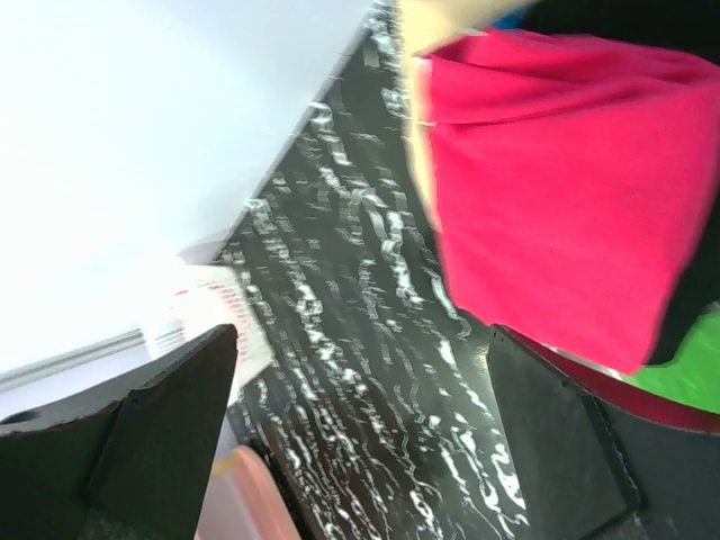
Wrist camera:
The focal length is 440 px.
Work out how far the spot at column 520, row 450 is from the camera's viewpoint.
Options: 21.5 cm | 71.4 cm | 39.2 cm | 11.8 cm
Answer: 11.8 cm
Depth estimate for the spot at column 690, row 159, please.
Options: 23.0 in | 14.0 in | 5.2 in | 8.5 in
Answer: 8.5 in
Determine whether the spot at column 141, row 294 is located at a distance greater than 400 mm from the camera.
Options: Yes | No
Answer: Yes
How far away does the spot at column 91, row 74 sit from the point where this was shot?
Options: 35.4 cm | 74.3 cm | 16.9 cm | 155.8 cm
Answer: 35.4 cm
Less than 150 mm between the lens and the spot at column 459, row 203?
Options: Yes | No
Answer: No
